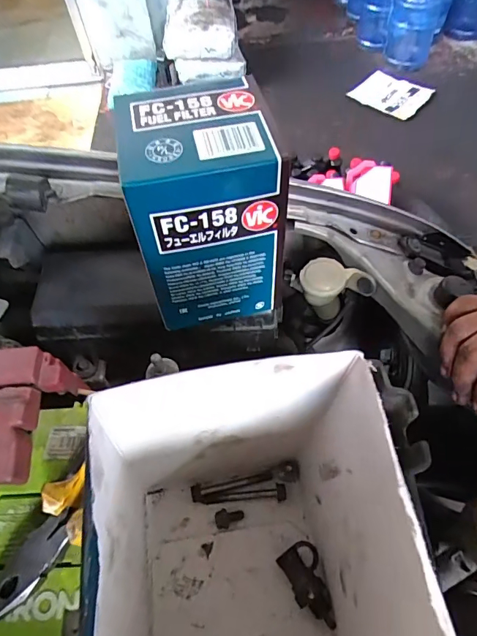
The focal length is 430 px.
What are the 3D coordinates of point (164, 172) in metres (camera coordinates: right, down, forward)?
(-0.043, -0.085, 0.251)

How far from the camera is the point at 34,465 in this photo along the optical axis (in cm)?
31.2

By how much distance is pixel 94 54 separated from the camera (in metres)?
2.428

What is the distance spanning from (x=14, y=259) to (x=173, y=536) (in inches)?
12.02

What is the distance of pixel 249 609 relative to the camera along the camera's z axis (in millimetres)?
257

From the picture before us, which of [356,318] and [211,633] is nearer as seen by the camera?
[211,633]

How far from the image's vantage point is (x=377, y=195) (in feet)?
5.445

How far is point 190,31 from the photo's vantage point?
2122 millimetres

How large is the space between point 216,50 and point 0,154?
6.878 ft

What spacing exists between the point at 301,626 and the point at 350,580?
2.50 inches

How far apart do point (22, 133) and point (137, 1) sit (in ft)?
2.994

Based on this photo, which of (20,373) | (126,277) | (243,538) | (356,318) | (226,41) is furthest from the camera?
(226,41)

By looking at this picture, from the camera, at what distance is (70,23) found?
233.1cm

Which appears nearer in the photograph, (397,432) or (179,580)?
(179,580)

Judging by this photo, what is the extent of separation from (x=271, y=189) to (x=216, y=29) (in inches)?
88.53

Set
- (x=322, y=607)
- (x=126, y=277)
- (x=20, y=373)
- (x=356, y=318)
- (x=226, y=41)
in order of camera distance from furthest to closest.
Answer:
(x=226, y=41) > (x=356, y=318) > (x=126, y=277) > (x=20, y=373) > (x=322, y=607)

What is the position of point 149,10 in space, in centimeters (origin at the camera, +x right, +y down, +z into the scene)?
(-47.4, -164.2, 229.0)

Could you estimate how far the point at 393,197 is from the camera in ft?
5.581

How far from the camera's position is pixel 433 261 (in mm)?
463

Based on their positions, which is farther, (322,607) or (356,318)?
(356,318)

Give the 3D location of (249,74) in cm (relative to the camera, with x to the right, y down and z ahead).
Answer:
(6.5, -140.3, 247.4)

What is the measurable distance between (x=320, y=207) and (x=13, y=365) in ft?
1.021

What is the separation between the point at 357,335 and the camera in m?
0.603
